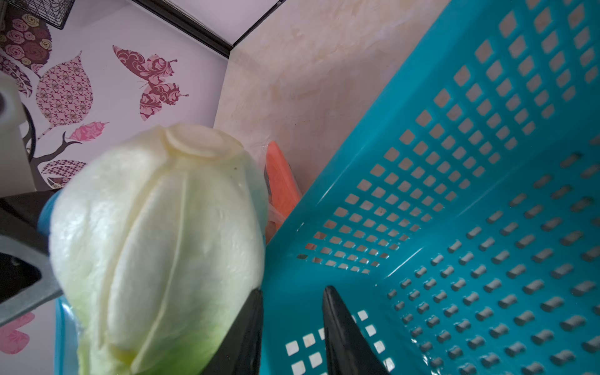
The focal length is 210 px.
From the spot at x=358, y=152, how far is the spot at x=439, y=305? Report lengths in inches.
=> 5.1 inches
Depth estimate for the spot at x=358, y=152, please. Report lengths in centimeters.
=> 10.6 centimeters
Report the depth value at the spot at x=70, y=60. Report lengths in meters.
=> 0.490 meters
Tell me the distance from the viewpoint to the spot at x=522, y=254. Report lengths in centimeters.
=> 12.6 centimeters
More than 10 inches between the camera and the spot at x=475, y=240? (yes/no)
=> No
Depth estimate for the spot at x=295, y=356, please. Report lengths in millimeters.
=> 134 millimeters
